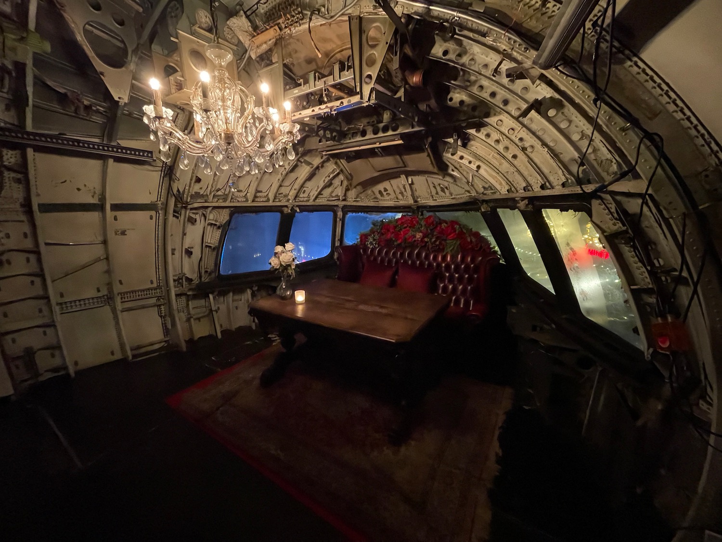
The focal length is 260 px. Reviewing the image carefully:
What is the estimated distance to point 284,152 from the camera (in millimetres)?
4309

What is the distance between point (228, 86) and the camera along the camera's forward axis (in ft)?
7.74

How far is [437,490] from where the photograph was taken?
208 cm

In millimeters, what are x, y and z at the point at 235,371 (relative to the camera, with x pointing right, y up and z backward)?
(-1738, -1389, -3646)

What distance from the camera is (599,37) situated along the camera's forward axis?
1616mm

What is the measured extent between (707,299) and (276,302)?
3.63m

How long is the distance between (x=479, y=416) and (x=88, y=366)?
16.4 feet

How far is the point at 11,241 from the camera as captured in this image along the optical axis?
2928 mm

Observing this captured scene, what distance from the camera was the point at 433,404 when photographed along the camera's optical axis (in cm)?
297

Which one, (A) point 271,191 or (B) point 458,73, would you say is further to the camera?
(A) point 271,191

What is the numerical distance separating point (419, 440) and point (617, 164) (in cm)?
293

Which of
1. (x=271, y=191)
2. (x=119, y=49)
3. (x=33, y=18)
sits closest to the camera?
(x=33, y=18)

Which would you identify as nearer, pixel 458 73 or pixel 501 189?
pixel 458 73

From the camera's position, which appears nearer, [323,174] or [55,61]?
[55,61]

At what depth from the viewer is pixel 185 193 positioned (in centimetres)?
388

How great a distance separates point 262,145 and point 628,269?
12.5ft

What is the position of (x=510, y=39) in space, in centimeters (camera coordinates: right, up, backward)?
(116, 179, -204)

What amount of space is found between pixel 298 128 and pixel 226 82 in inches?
27.5

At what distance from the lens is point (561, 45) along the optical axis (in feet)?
5.32

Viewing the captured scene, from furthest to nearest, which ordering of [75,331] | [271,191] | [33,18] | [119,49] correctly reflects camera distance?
1. [271,191]
2. [75,331]
3. [119,49]
4. [33,18]

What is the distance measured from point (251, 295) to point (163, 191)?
222cm

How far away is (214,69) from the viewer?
235 centimetres

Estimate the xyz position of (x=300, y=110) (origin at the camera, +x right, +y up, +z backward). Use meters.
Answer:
(-0.73, 1.95, -3.21)
